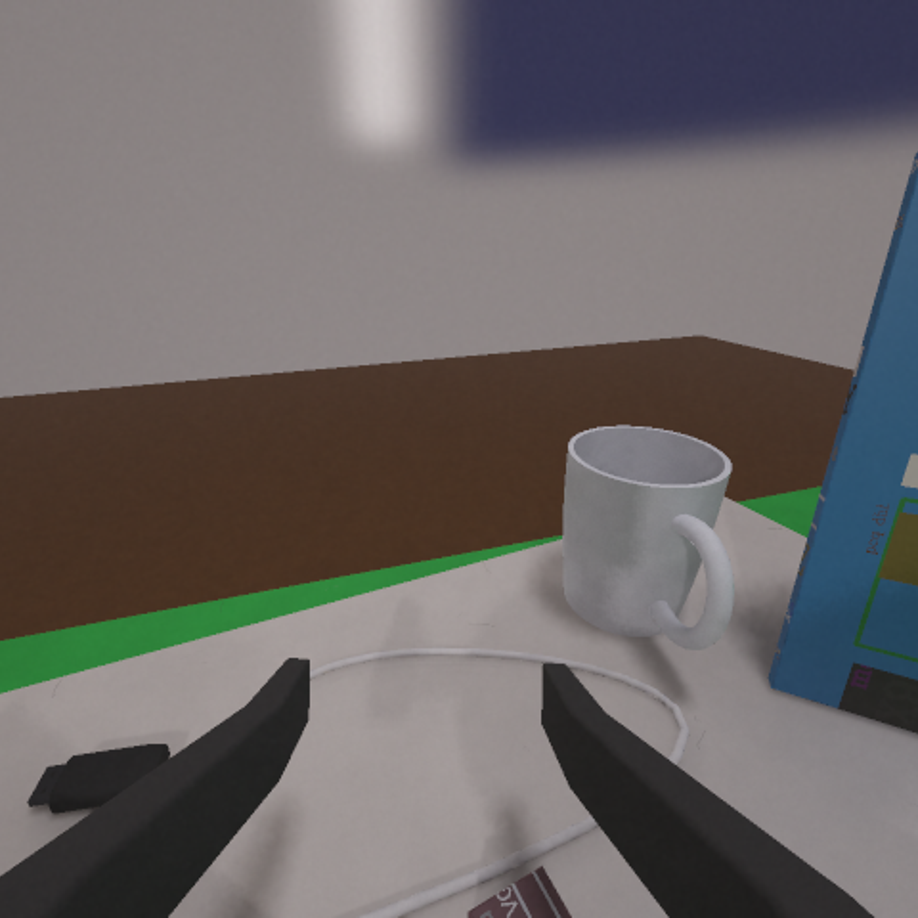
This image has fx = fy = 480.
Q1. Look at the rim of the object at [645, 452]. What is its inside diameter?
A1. 72 mm

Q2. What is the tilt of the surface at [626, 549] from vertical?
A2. 3°

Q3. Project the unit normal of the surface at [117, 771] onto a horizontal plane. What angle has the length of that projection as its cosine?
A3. 89°

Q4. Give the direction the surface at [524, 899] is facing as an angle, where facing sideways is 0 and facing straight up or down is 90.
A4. 90°

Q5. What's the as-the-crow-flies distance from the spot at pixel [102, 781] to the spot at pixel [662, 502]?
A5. 259 mm

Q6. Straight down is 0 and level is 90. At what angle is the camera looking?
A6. 65°

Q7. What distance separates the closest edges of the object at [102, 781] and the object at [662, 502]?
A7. 211 mm

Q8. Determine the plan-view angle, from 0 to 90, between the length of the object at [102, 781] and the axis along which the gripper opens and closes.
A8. 9°

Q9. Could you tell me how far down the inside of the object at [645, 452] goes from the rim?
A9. 92 mm

